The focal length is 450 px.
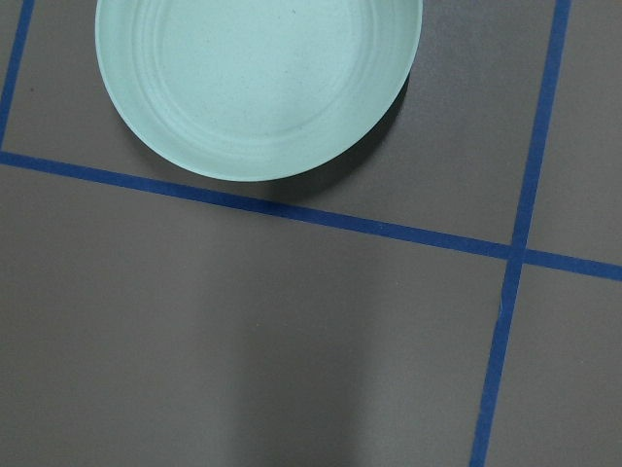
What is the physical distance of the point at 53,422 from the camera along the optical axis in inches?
13.39

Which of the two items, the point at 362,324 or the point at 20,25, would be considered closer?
the point at 362,324

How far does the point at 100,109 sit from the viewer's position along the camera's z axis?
1.136ft

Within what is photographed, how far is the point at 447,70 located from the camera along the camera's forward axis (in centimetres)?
31.6

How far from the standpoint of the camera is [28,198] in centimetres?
35.0

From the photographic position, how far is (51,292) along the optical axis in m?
0.345

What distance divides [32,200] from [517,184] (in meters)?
0.362

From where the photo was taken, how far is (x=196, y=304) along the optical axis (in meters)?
0.330

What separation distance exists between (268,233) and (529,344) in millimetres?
195

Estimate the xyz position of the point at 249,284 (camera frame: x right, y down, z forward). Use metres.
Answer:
(-0.045, 0.038, 0.326)

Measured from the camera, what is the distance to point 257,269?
1.070 feet

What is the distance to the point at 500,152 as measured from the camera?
12.19 inches

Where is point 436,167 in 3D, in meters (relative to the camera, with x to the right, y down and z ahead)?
(0.088, -0.045, 0.314)

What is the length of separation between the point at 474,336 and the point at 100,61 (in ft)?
1.053

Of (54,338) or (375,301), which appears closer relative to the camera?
(375,301)

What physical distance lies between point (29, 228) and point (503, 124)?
1.189 feet

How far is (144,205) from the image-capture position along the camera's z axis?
0.338 m

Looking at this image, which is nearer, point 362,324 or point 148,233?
point 362,324

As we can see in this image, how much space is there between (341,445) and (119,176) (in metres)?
0.256

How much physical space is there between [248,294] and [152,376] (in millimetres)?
95

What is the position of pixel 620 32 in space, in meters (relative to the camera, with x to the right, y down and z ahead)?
(0.211, -0.136, 0.304)
